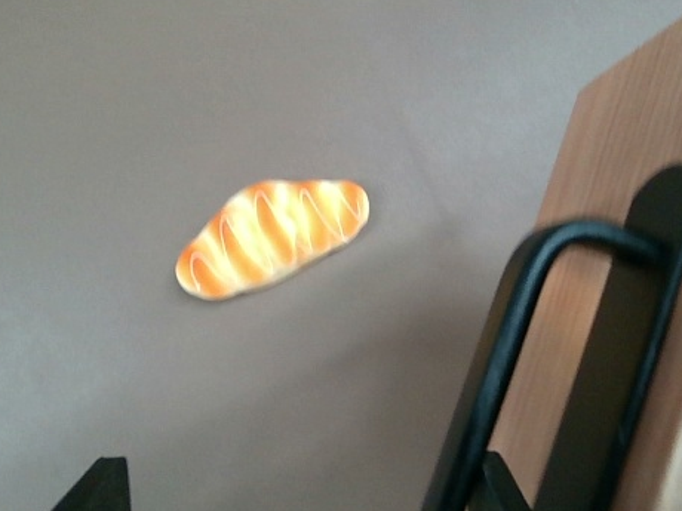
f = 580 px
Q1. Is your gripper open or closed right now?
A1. Open

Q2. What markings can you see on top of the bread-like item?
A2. It has thin white squiggly lines running over orange and pale yellow bands.

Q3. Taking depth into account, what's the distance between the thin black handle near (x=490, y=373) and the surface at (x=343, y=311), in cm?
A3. 25.7

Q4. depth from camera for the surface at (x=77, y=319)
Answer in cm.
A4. 38.7

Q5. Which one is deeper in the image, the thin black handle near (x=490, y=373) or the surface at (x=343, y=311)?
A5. surface at (x=343, y=311)

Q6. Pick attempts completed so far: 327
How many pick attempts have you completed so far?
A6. 327 pick attempts

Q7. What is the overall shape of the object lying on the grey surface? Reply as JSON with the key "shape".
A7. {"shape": "elongated oval"}

